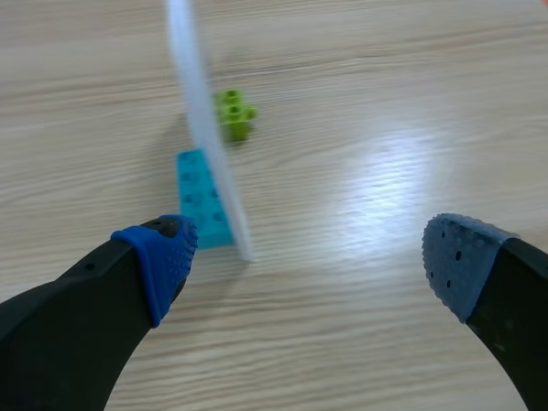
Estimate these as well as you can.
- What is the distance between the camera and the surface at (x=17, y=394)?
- 61mm.
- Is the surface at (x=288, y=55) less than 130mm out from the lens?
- Nope.
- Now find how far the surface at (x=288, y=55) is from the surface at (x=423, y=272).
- 213mm.
